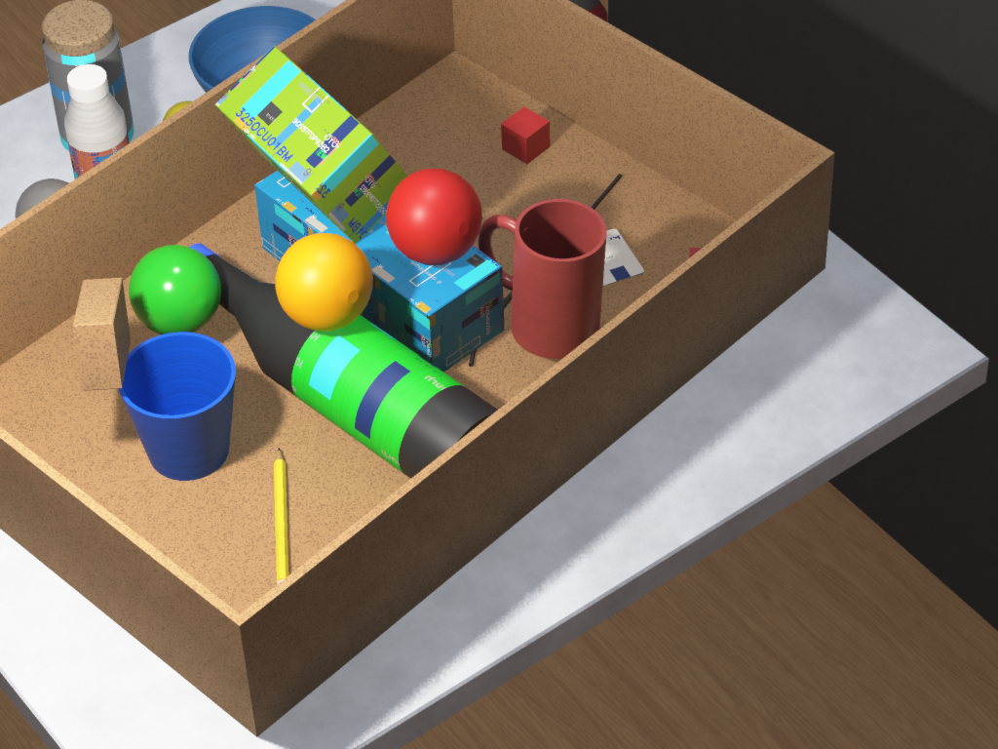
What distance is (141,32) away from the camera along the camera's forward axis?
3.325 metres

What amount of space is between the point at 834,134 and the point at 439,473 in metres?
0.793

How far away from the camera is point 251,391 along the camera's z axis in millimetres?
2044

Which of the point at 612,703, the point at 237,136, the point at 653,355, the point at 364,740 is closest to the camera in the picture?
the point at 364,740

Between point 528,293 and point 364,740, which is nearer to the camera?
point 364,740

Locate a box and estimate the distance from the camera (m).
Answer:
[101,334], 1.896 m

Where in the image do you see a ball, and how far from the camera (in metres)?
(174,290), 2.000 metres

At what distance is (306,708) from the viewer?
1.846m

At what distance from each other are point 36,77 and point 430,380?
1466 mm

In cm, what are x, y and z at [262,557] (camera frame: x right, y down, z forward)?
(-16.7, 12.9, 193.4)

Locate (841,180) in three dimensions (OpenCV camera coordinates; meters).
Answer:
(0.314, -0.178, 2.517)

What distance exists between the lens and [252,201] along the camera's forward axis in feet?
7.173

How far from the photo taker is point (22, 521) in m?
1.920

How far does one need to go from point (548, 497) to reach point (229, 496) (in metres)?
0.229

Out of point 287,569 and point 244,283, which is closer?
point 287,569

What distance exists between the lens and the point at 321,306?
193.4cm

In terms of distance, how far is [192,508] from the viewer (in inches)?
77.42

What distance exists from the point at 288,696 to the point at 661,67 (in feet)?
1.949

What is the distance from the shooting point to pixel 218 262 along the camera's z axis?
2.064 metres
